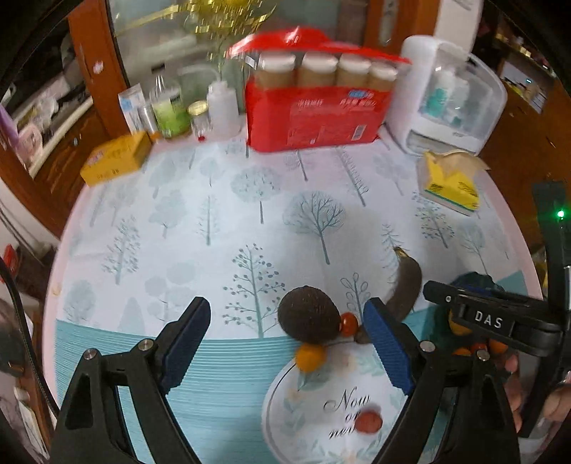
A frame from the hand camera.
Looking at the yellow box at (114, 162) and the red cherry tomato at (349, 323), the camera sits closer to the red cherry tomato.
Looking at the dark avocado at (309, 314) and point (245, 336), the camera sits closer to the dark avocado at (309, 314).
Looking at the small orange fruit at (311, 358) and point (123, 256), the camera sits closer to the small orange fruit at (311, 358).
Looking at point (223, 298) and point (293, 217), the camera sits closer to point (223, 298).
